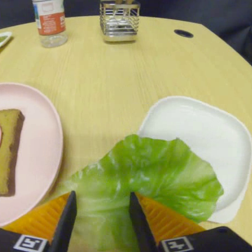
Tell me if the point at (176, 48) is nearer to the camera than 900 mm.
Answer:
yes
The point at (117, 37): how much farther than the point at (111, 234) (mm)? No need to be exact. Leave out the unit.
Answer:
210
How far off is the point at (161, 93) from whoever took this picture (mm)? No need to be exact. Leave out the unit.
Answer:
262
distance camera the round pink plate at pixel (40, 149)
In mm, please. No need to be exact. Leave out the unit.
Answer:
174
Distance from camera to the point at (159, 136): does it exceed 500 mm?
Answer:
no
